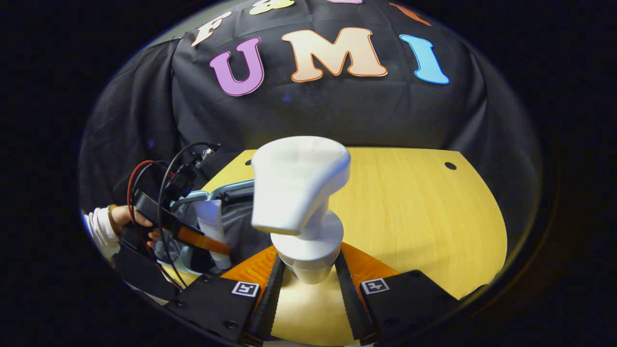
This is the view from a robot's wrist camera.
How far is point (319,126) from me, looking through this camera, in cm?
63.7

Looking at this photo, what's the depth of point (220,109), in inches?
25.7

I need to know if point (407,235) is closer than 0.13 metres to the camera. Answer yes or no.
No

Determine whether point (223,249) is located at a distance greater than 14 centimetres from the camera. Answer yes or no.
Yes

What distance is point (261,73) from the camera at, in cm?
48.2

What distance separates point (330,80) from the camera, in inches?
18.8

